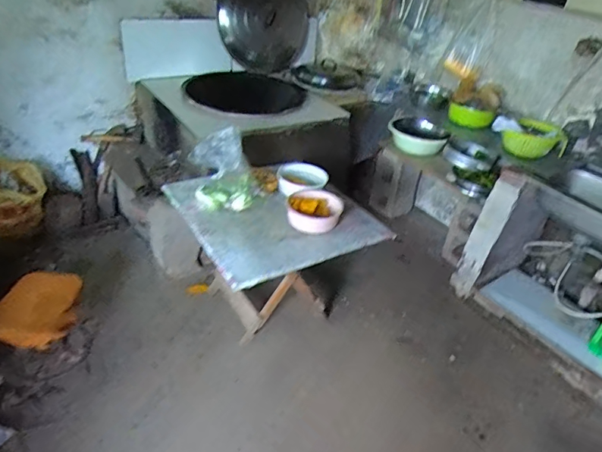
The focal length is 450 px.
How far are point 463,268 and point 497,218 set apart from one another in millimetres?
286

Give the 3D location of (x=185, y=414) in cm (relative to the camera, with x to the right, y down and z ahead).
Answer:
(-40.7, 66.2, 156.5)

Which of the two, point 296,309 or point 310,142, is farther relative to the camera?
point 310,142

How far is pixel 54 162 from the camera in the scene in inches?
87.15

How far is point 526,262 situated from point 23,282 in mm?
2167

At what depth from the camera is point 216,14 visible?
214.7 cm

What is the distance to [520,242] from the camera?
2036 mm

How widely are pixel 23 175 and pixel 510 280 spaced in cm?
237.5

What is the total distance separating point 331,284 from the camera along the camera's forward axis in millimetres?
2177

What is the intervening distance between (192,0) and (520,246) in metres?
1.91

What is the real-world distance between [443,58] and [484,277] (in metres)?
1.13

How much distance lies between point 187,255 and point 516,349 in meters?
1.49

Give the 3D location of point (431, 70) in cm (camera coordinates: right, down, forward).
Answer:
(69.3, -82.7, 237.4)

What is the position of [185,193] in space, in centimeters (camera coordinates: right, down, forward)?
(-44.4, -12.7, 171.1)

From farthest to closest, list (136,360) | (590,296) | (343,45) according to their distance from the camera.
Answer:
(343,45), (590,296), (136,360)

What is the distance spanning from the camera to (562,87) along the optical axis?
6.279 ft

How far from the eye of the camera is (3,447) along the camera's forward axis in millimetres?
1390

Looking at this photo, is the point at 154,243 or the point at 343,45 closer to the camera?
the point at 154,243

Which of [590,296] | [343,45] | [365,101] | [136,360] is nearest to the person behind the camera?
[136,360]

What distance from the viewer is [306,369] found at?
180.8cm

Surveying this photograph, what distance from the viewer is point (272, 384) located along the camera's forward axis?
171.1 centimetres

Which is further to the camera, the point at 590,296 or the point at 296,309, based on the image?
the point at 590,296

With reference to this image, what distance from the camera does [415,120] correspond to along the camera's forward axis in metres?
2.32
